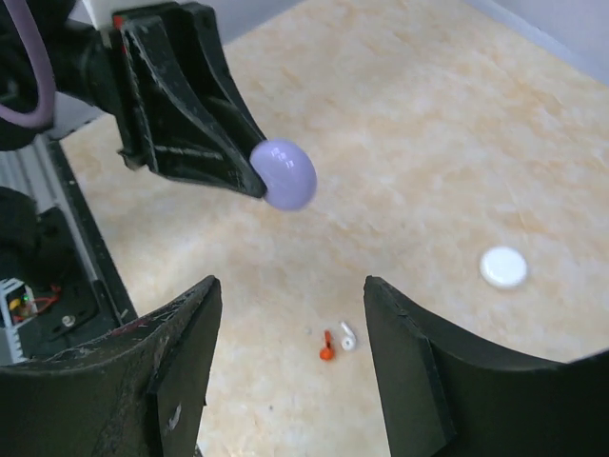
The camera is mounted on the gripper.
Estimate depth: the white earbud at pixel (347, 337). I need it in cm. Somewhere near 41.0 centimeters.
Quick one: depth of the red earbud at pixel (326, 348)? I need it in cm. That's 40.7 centimeters.
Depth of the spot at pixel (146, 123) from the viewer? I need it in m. Close to 0.235 meters.
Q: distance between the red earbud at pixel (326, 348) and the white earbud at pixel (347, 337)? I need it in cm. It's about 2.6 centimeters.
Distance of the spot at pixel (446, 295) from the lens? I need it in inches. It's about 16.7 inches away.
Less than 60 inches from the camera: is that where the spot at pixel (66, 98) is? yes
